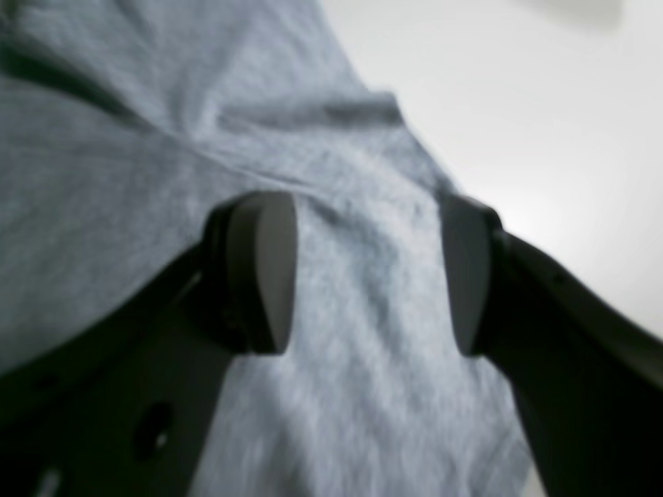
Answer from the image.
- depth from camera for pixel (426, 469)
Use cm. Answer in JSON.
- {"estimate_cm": 19.9}
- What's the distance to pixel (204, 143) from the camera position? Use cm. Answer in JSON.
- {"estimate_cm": 22.1}
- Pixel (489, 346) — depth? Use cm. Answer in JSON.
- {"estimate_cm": 9.1}
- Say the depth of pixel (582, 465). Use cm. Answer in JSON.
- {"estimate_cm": 6.0}
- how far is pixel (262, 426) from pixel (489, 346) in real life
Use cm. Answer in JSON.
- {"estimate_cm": 13.3}
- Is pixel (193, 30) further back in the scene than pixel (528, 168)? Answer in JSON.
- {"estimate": false}
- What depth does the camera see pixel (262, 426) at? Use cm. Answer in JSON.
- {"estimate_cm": 18.5}
